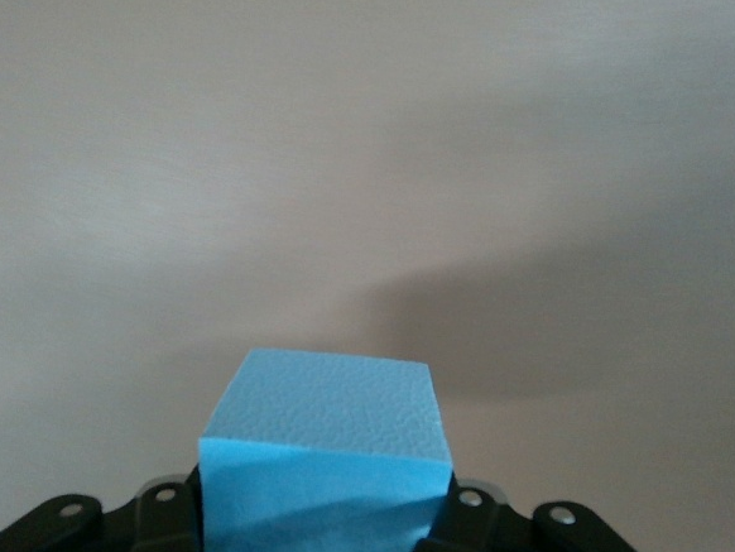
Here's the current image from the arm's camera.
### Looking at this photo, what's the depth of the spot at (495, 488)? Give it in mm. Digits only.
248

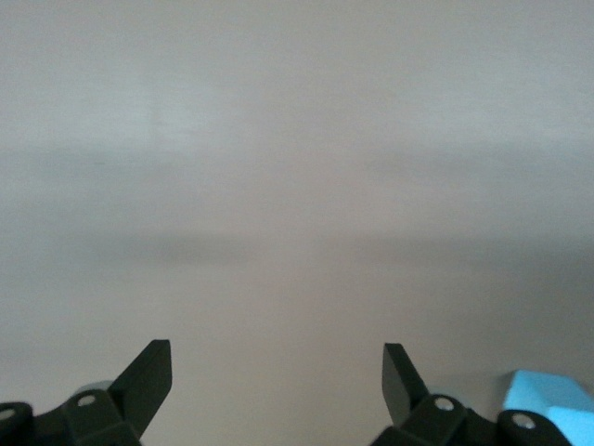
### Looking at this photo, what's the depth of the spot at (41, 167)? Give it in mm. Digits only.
381

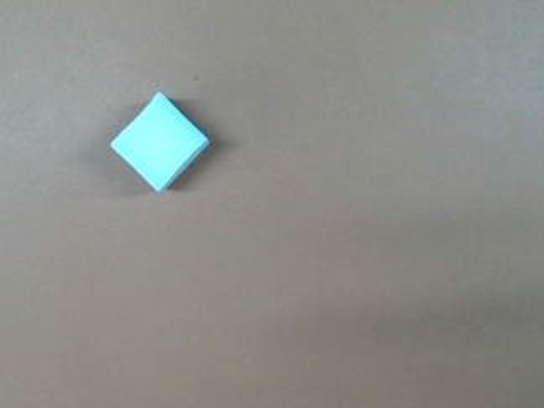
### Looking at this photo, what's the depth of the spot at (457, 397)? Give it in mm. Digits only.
648

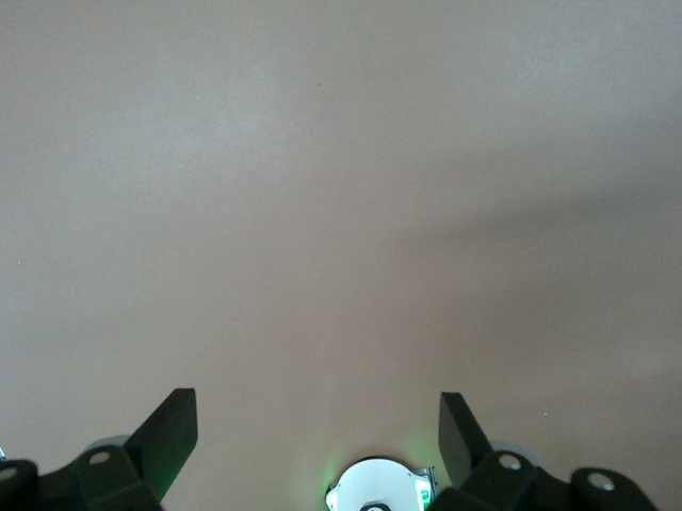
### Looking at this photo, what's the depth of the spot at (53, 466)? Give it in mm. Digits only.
737

